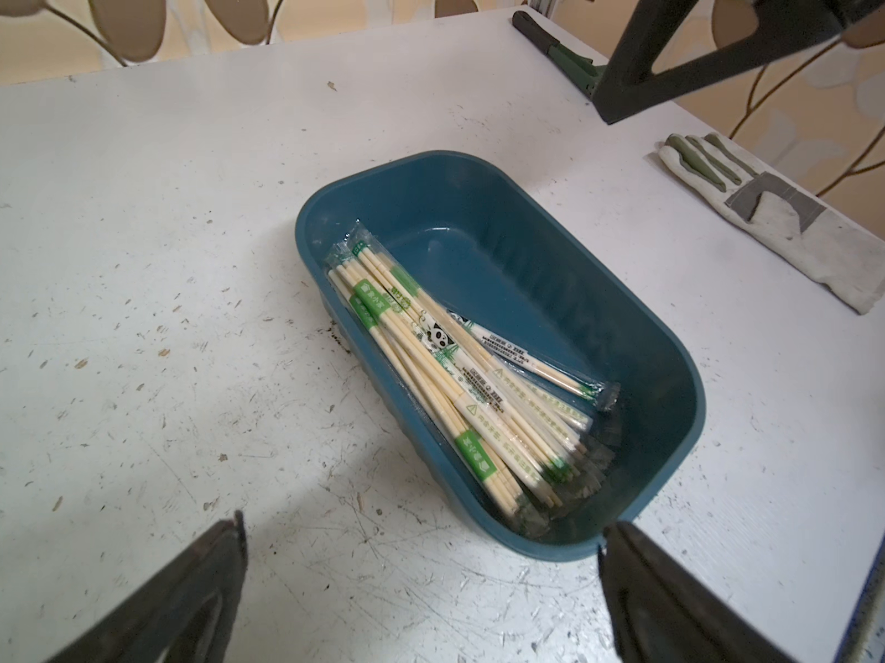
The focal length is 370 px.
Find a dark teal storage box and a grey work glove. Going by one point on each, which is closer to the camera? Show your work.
Dark teal storage box: at (450, 215), depth ≈ 33.8 cm
Grey work glove: at (804, 231), depth ≈ 39.6 cm
Depths: 33.8 < 39.6
Closer to the camera: dark teal storage box
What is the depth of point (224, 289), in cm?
27.1
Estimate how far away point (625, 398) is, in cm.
26.2
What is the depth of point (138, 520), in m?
0.19
